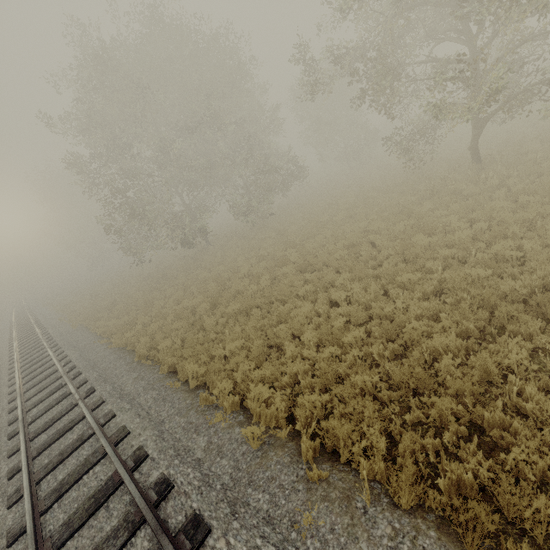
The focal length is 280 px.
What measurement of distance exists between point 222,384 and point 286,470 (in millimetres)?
2772

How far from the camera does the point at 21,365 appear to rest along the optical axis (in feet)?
50.1

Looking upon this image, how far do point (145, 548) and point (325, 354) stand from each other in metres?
4.67

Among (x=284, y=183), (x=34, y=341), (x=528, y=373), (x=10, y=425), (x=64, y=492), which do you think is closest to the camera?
(x=528, y=373)

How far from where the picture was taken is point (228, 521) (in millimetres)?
4047

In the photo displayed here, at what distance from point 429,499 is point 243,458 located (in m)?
2.96

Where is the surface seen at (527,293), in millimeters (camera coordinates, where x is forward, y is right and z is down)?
(6145, 5636, 413)

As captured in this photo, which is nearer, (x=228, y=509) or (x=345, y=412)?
(x=228, y=509)

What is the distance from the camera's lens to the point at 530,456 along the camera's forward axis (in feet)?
11.6

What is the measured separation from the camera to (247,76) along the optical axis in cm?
2289

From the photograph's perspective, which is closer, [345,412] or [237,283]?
[345,412]

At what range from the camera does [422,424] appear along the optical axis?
478 centimetres

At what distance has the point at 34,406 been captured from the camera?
10.0 m

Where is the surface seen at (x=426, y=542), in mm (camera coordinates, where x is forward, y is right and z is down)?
(3156, 1741, 3072)

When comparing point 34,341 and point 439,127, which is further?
point 34,341

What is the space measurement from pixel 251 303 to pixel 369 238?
6439 millimetres

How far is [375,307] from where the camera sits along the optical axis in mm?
7855

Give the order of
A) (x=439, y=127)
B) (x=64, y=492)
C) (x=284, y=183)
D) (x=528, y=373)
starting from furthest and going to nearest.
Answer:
(x=284, y=183) → (x=439, y=127) → (x=64, y=492) → (x=528, y=373)
